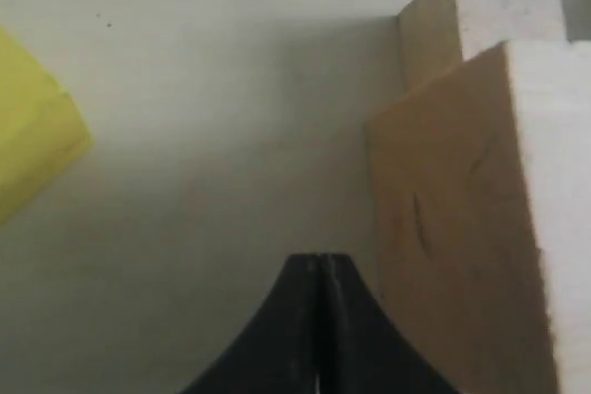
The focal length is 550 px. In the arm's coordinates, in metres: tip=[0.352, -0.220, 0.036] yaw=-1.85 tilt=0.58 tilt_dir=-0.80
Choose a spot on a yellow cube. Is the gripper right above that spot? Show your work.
Yellow cube: pixel (25, 131)
Going straight down, the gripper lands at: (266, 272)
Gap right in the picture ~ -0.062 m
Gap up in the picture ~ 0.033 m
Picture right, in the arm's axes = (cos(yaw), sin(yaw)) = (cos(-1.85), sin(-1.85)) = (-0.276, -0.961)
Picture up, in the arm's axes = (-sin(yaw), cos(yaw)) = (0.961, -0.276)
Move = gap right * picture right + gap up * picture up = -0.062 * (-0.276, -0.961) + 0.033 * (0.961, -0.276) = (0.049, 0.050) m
Goal = tip + move = (0.352, -0.220) + (0.049, 0.050) = (0.401, -0.170) m
Distance to move = sqrt(0.049**2 + 0.050**2) = 0.070 m
Lined up (within 0.02 m)? 0.070 >= 0.02, so no
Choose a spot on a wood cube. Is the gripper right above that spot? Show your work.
Wood cube: pixel (525, 170)
Going straight down, the gripper lands at: (266, 272)
Gap right in the picture ~ 0.037 m
Gap up in the picture ~ 0.026 m
Picture right, in the arm's axes = (cos(yaw), sin(yaw)) = (cos(-1.85), sin(-1.85)) = (-0.276, -0.961)
Picture up, in the arm's axes = (-sin(yaw), cos(yaw)) = (0.961, -0.276)
Move = gap right * picture right + gap up * picture up = 0.037 * (-0.276, -0.961) + 0.026 * (0.961, -0.276) = (0.015, -0.043) m
Goal = tip + move = (0.352, -0.220) + (0.015, -0.043) = (0.367, -0.263) m
Distance to move = sqrt(0.015**2 + (-0.043)**2) = 0.046 m
Lined up (within 0.02 m)? 0.046 >= 0.02, so no
